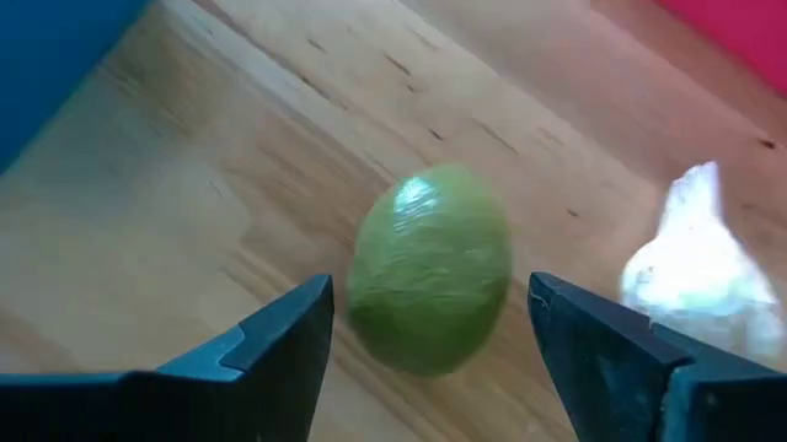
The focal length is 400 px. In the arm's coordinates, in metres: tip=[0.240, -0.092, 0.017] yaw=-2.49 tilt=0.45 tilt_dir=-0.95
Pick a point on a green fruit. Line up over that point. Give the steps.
Green fruit: pixel (431, 271)
Going straight down, the gripper lands at: (440, 288)
Gap right in the picture ~ -0.003 m
Gap up in the picture ~ 0.005 m
Picture right, in the arm's axes = (cos(yaw), sin(yaw)) = (cos(-2.49), sin(-2.49)) = (-0.795, -0.606)
Picture up, in the arm's axes = (-sin(yaw), cos(yaw)) = (0.606, -0.795)
Move = gap right * picture right + gap up * picture up = -0.003 * (-0.795, -0.606) + 0.005 * (0.606, -0.795) = (0.005, -0.002) m
Goal = tip + move = (0.240, -0.092) + (0.005, -0.002) = (0.245, -0.094) m
Distance to move = sqrt(0.005**2 + (-0.002)**2) = 0.005 m
Already lined up (within 0.02 m)? 0.005 < 0.02, so yes
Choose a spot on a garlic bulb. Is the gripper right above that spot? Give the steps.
Garlic bulb: pixel (695, 283)
Going straight down, the gripper lands at: (440, 288)
Gap right in the picture ~ 0.075 m
Gap up in the picture ~ 0.001 m
Picture right, in the arm's axes = (cos(yaw), sin(yaw)) = (cos(-2.49), sin(-2.49)) = (-0.795, -0.606)
Picture up, in the arm's axes = (-sin(yaw), cos(yaw)) = (0.606, -0.795)
Move = gap right * picture right + gap up * picture up = 0.075 * (-0.795, -0.606) + 0.001 * (0.606, -0.795) = (-0.059, -0.046) m
Goal = tip + move = (0.240, -0.092) + (-0.059, -0.046) = (0.181, -0.138) m
Distance to move = sqrt((-0.059)**2 + (-0.046)**2) = 0.075 m
Lined up (within 0.02 m)? 0.075 >= 0.02, so no
